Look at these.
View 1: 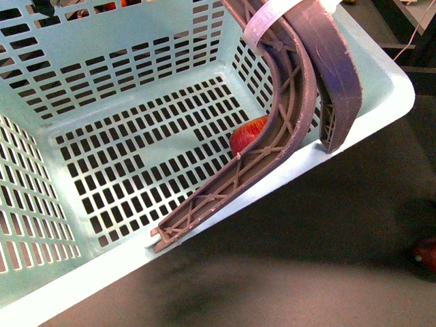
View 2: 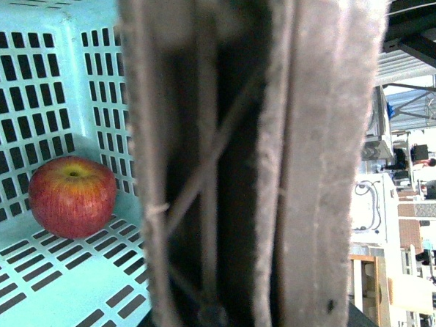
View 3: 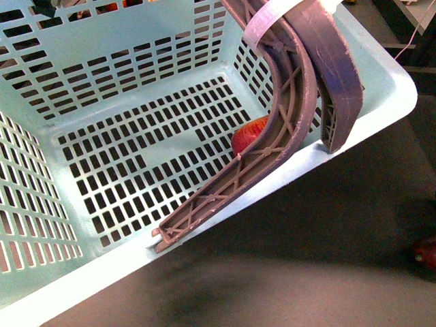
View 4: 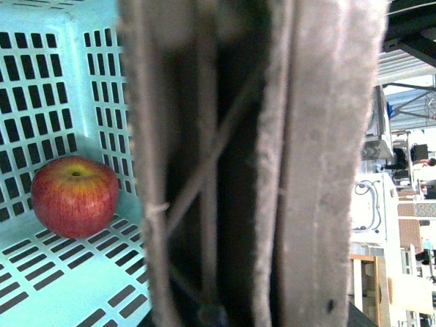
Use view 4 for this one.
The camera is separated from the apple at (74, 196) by 25.3 cm.
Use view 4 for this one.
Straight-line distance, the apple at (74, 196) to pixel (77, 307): 9.0 cm.
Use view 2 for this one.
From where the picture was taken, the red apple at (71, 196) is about 25.3 cm away.
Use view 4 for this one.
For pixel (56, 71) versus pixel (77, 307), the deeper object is pixel (56, 71).
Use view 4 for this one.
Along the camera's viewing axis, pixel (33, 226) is 28.9 cm out.
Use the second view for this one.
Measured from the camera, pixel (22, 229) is 28.0 cm away.
